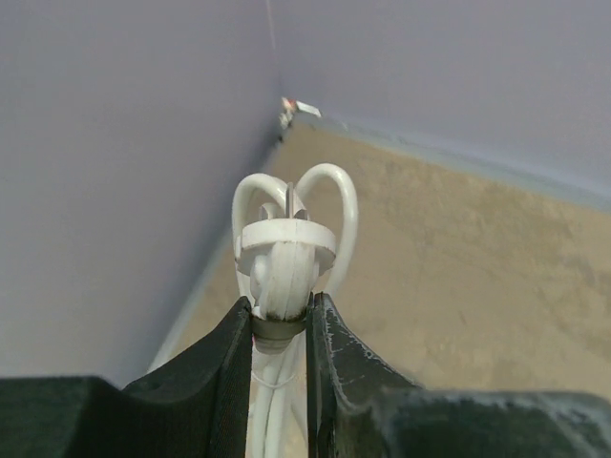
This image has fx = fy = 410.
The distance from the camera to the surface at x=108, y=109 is 30.1 centimeters.
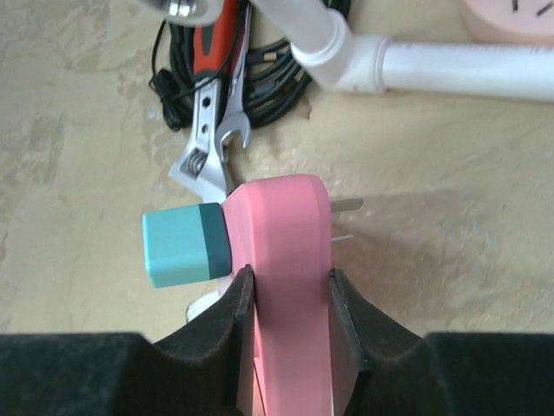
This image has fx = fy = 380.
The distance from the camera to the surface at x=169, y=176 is 30.2 centimeters.
